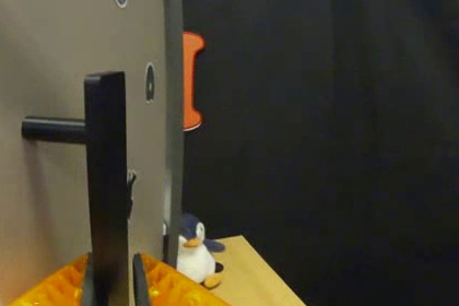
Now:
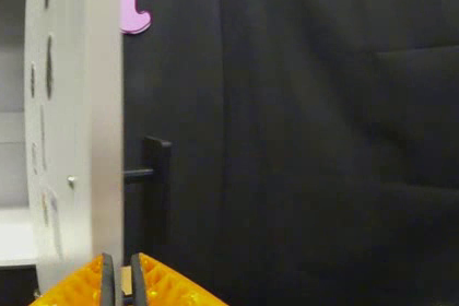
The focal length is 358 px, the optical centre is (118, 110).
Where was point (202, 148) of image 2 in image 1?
[314, 115]
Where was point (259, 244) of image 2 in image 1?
[364, 220]
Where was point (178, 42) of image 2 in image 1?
[284, 0]
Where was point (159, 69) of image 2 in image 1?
[266, 27]
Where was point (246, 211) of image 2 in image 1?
[354, 184]
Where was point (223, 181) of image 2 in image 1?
[332, 152]
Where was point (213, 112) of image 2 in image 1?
[325, 76]
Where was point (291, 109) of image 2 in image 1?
[405, 76]
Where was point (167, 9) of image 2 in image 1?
out of view
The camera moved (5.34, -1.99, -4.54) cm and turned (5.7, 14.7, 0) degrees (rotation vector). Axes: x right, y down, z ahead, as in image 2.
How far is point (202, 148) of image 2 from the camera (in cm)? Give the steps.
In image 1: (314, 115)
Lens distortion: too large to triangulate
Depth ≈ 109.5 cm
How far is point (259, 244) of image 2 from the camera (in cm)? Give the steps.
In image 1: (364, 220)
Lens distortion: too large to triangulate
Depth ≈ 96.7 cm
